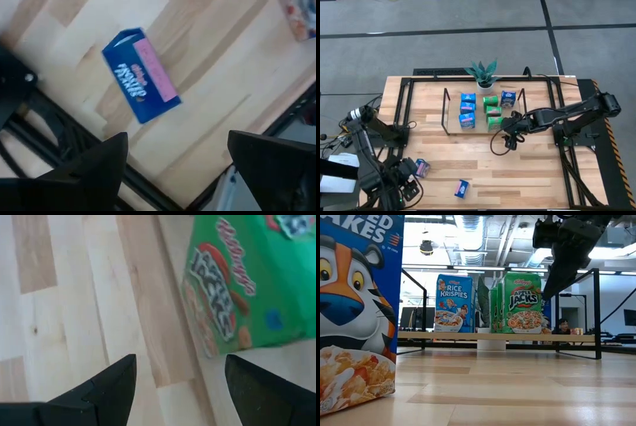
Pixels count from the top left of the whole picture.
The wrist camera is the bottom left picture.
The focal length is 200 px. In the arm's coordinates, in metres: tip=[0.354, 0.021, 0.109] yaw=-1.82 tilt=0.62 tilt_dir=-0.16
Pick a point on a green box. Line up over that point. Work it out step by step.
Green box: pixel (254, 284)
Going straight down, the gripper lands at: (178, 372)
Gap right in the picture ≈ 0.027 m
Gap up in the picture ≈ 0.025 m
Picture right, in the arm's axes = (cos(yaw), sin(yaw)) = (cos(-1.82), sin(-1.82)) = (-0.247, -0.969)
Picture up, in the arm's axes = (-sin(yaw), cos(yaw)) = (0.969, -0.247)
Move = gap right × picture right + gap up × picture up = 0.027 × (-0.247, -0.969) + 0.025 × (0.969, -0.247) = (0.018, -0.032) m
Target = tip + move = (0.354, 0.021) + (0.018, -0.032) = (0.372, -0.011) m
Length of the move = √(0.018² + (-0.032)²) = 0.037 m
Lined up already (within 0.02 m)? 0.037 ≥ 0.02, so no
